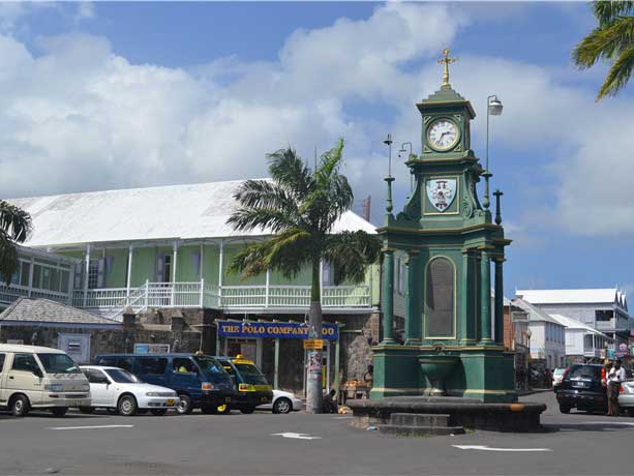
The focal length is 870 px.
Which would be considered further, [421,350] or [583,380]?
[583,380]

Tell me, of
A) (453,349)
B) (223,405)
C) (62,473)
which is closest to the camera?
(62,473)

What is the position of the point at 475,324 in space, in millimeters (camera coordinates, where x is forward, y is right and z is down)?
(18784, 3431, 1872)

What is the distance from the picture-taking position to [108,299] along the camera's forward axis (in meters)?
36.9

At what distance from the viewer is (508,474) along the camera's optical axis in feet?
35.2

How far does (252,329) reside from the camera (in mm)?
33147

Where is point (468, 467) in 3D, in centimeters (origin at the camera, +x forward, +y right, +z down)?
(1148, 200, 303)

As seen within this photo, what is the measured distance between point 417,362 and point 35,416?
959 centimetres

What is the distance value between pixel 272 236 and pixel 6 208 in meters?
8.35

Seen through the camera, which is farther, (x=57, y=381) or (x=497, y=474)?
(x=57, y=381)

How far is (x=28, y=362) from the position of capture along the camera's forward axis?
21137mm

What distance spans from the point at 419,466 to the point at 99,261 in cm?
2961

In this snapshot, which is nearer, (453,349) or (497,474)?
(497,474)

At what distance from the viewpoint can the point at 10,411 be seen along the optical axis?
70.0ft

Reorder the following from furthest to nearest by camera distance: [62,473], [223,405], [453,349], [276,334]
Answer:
[276,334] → [223,405] → [453,349] → [62,473]

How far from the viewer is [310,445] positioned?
14.4 m

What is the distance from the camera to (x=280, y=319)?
35.5m

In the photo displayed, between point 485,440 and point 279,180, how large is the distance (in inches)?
556

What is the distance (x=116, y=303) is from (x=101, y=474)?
87.0ft

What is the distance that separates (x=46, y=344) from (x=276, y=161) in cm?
1041

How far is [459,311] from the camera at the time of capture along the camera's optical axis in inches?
742

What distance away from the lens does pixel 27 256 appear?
35.9m

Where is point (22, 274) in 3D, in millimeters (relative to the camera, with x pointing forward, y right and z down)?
(36292, -12290, 1531)
